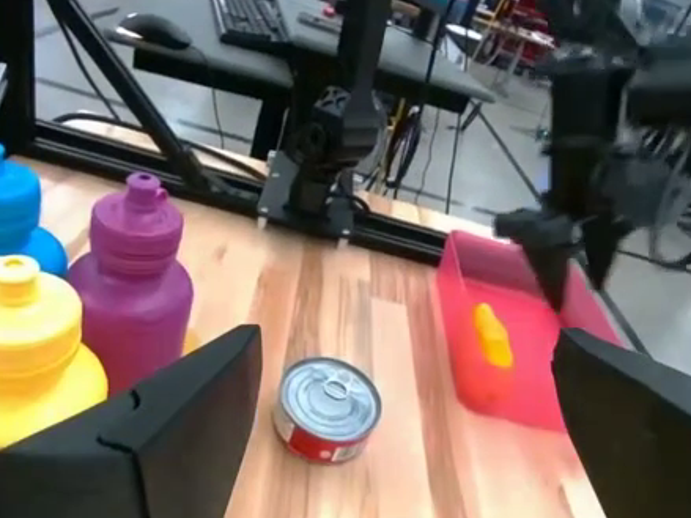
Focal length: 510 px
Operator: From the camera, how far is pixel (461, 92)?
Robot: About 1083 mm from the camera.
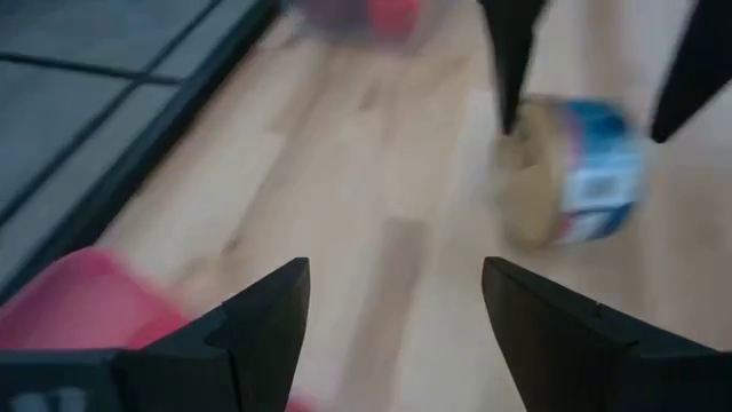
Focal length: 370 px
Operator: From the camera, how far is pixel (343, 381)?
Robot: About 197 mm from the camera.
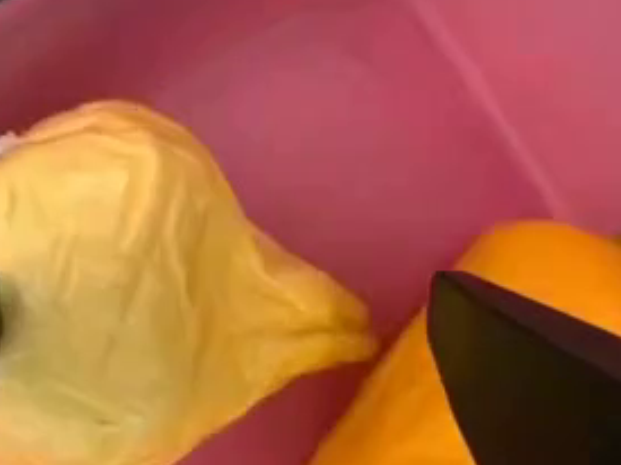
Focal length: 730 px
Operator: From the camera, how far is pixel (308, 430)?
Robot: About 176 mm from the camera.
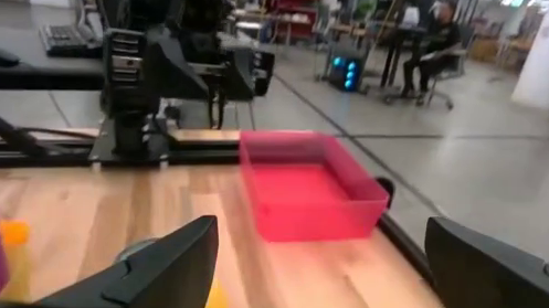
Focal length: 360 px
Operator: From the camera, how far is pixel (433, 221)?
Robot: About 100 mm from the camera.
